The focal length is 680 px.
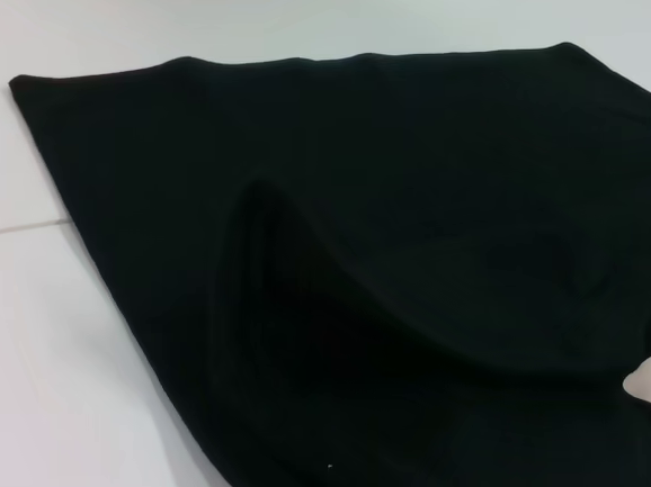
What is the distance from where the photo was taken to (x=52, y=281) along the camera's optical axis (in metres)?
0.307

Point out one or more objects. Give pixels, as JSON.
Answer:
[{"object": "soft raised ridge", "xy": [314, 264]}]

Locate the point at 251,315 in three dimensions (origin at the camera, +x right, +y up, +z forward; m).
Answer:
(-0.033, -0.033, 0.308)

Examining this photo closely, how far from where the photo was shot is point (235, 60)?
552 millimetres

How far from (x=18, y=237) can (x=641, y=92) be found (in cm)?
54.6

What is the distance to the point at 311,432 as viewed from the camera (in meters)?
0.260

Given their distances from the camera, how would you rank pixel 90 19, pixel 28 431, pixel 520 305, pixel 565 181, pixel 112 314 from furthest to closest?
pixel 90 19 → pixel 565 181 → pixel 520 305 → pixel 112 314 → pixel 28 431

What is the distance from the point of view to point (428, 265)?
14.18 inches

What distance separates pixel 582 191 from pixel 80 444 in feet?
1.159

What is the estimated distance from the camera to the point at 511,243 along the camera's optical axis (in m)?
0.391

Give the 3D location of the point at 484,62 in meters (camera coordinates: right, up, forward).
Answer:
(0.145, 0.166, 0.633)

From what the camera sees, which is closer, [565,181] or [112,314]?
[112,314]

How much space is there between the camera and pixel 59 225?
1.123ft

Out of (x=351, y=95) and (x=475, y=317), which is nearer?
(x=475, y=317)

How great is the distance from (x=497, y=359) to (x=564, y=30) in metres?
0.579

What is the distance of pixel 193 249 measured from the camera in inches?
13.42

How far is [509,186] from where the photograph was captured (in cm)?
45.0

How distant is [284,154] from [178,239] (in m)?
0.114
